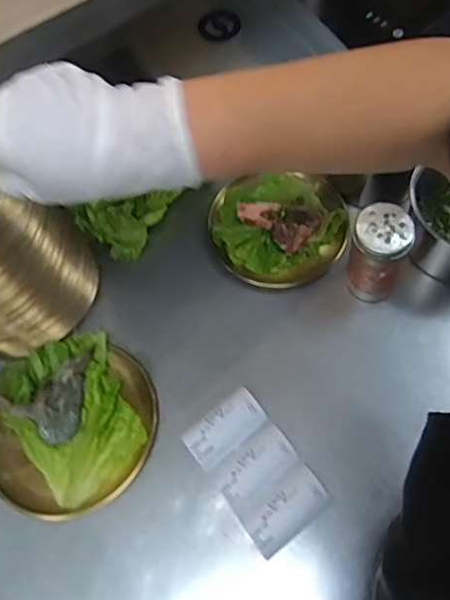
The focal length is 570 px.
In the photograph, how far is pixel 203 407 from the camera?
0.61 metres

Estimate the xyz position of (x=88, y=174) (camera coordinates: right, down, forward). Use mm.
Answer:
(-75, -71, 317)

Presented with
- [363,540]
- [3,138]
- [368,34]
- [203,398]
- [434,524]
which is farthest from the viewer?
[368,34]

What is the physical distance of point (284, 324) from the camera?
635 millimetres

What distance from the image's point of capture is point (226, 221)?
0.69m

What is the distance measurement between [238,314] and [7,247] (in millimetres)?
248

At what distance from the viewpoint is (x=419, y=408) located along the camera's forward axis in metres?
0.59

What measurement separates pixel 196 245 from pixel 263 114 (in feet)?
1.16

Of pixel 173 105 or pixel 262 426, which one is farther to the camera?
pixel 262 426

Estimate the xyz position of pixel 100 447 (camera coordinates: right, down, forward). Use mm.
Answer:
(-120, 142, 595)

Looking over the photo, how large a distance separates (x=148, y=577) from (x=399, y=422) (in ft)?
0.92

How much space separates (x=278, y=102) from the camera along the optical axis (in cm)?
32.4

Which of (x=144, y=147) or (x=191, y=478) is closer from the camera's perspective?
(x=144, y=147)

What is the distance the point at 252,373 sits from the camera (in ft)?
2.02

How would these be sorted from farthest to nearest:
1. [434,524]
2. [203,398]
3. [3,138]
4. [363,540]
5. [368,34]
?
[368,34] > [203,398] > [363,540] > [3,138] > [434,524]

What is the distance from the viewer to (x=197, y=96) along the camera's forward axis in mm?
319

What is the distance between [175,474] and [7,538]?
0.16 metres

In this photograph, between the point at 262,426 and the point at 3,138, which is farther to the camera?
the point at 262,426

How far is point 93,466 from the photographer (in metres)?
0.59

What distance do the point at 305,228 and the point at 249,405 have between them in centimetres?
21.6

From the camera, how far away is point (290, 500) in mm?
550

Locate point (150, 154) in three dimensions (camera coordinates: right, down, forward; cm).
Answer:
(-4.1, -8.2, 31.4)

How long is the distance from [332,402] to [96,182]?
0.38 meters
